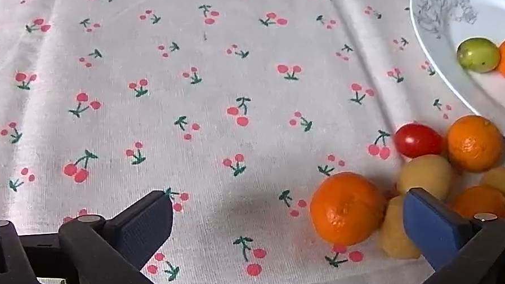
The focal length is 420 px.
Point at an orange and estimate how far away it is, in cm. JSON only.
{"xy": [347, 207], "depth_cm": 17.4}
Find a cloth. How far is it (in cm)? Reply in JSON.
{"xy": [225, 57], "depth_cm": 24.6}
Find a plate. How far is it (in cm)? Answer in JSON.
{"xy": [456, 5], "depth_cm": 32.2}
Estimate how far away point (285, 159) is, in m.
0.211
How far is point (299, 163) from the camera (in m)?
0.211
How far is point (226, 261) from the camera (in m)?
0.170
